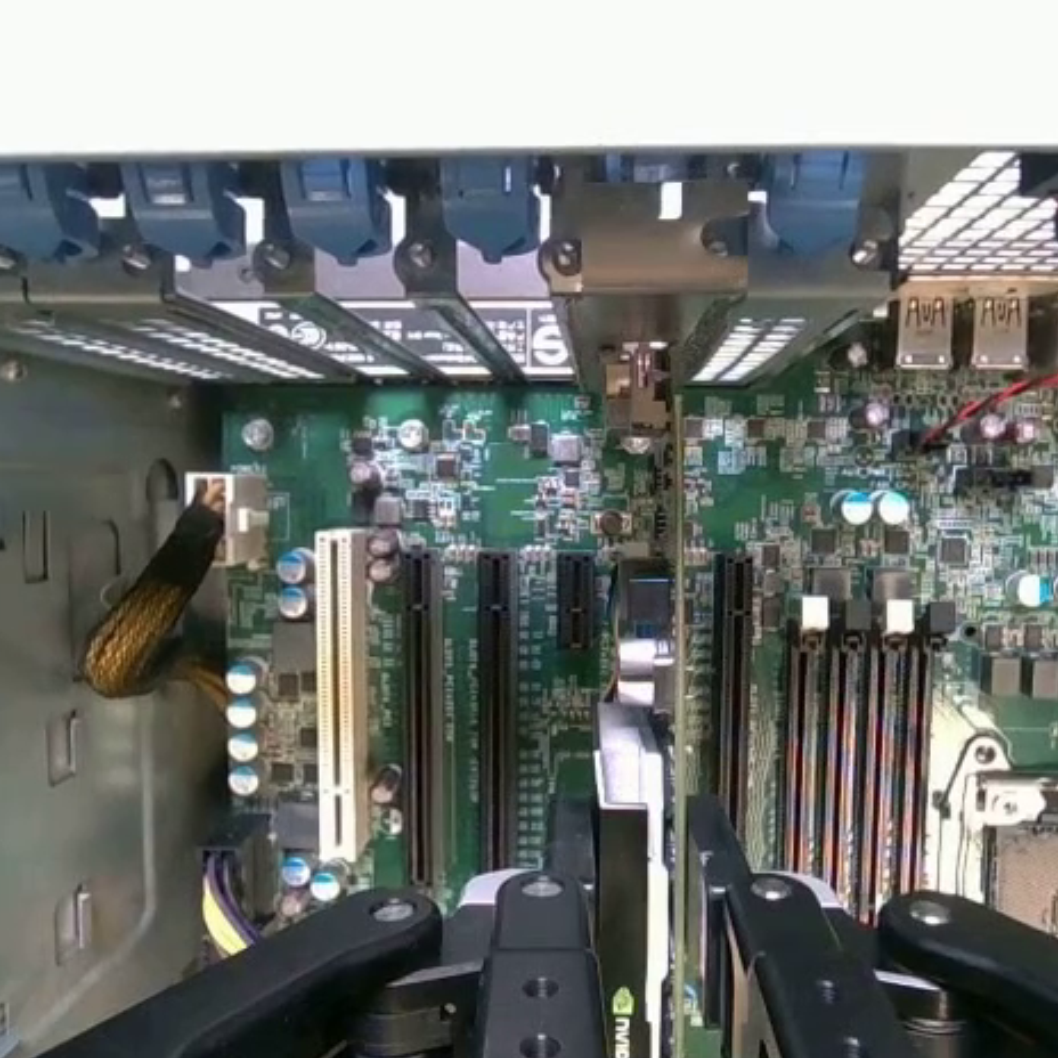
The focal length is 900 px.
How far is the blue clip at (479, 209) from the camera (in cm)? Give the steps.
Real span ≈ 1.2 cm
Endpoints: (444, 211), (537, 206)
Span in pixels = sqrt((537 - 444)^2 + (211 - 206)^2) = 93 px
Depth = focal length * real span / span in pixels = 900 * 1.2 / 93 = 11.6 cm
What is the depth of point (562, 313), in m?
0.138
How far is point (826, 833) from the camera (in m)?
0.237
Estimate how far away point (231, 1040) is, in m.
0.078
